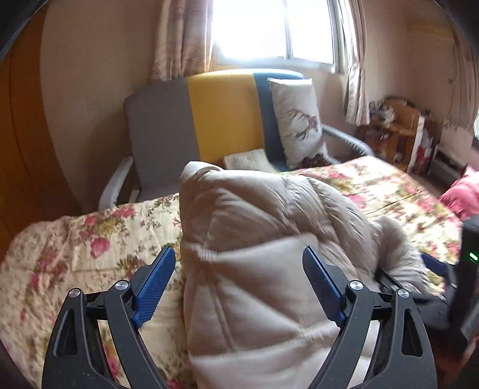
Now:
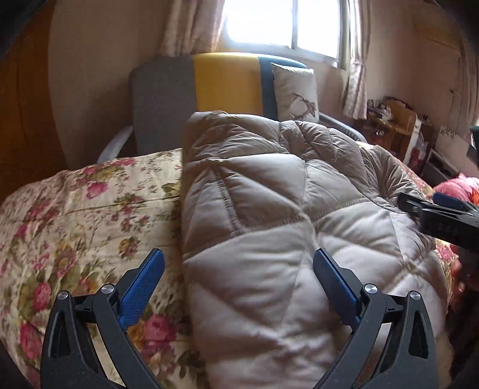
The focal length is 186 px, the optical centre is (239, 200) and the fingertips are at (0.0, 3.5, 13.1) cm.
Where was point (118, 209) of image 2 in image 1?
[123, 275]
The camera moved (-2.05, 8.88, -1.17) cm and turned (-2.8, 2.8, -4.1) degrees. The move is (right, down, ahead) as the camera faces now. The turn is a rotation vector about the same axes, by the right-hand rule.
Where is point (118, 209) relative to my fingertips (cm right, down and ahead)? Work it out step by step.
Same point in image 1: (123, 275)
Lens distortion: too large to triangulate
Estimated depth: about 27.3 cm
Right of the camera: about -21.1 cm
Down from the camera: about 1.7 cm
From the fingertips = (right, down, depth) - fingertips = (-21.1, 1.7, 27.3) - (0.0, 3.5, 13.1) = (-21.1, -1.8, 14.2) cm
Between the fingers? no
